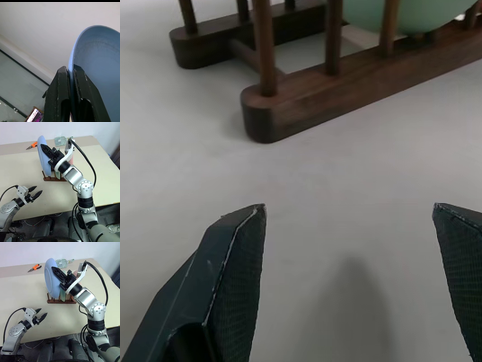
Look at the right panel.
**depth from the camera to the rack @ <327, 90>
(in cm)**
18.3 cm

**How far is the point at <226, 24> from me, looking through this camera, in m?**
0.240 m

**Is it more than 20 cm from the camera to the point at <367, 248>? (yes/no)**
No

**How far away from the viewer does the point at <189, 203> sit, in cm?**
14.7 cm

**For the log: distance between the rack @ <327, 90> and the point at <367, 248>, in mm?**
91 mm

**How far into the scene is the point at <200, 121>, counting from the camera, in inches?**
7.5 in

